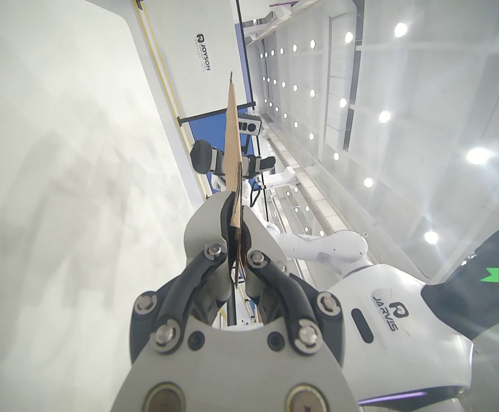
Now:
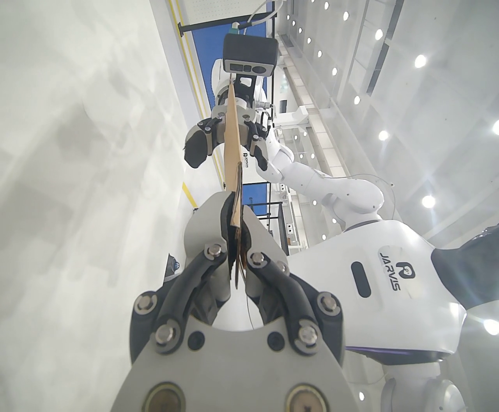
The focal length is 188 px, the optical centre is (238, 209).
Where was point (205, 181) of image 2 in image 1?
hidden
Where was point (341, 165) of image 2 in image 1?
[336, 213]
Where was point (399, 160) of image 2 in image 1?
[389, 202]
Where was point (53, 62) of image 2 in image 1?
[102, 180]
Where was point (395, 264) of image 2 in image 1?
[388, 305]
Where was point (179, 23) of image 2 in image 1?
[178, 117]
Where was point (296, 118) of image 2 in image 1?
[285, 177]
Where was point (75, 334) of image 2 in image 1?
[106, 395]
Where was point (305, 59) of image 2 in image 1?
[284, 130]
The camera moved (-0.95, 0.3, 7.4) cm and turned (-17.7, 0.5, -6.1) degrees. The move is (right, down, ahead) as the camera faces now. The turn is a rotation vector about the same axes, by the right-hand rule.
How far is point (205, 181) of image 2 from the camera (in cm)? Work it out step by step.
Same point in image 1: hidden, so can't triangulate
Depth by eye: about 296.4 cm
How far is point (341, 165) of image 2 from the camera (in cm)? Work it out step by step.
Same point in image 1: (336, 213)
Lens distortion: small
Corrected for the turn = (336, 213) rotated by (17.7, -0.5, 6.1) degrees = (339, 165)
Parallax in x = 339 - 341 = -2 px, too small to triangulate
Depth by eye: about 511.9 cm
